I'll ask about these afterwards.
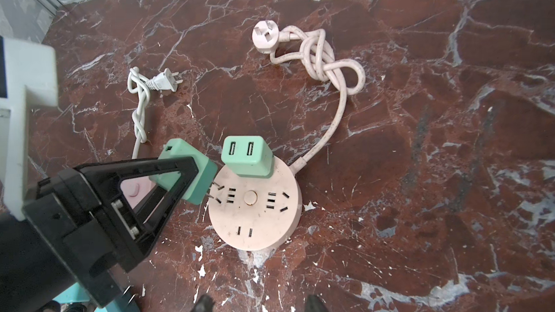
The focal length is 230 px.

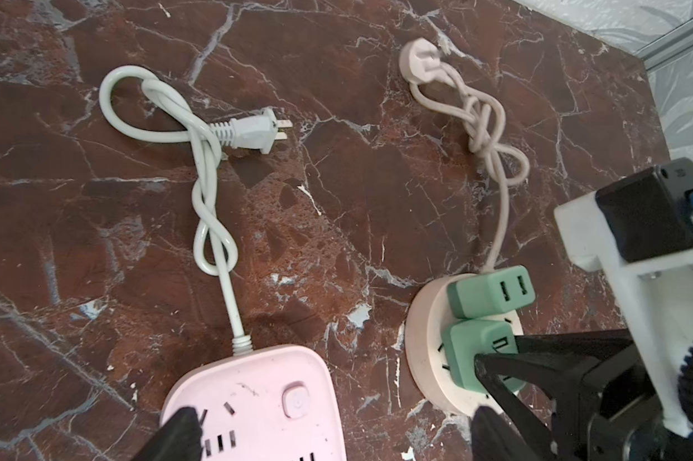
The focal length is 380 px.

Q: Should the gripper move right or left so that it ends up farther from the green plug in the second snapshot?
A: Left.
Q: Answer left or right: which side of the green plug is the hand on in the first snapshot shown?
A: Right.
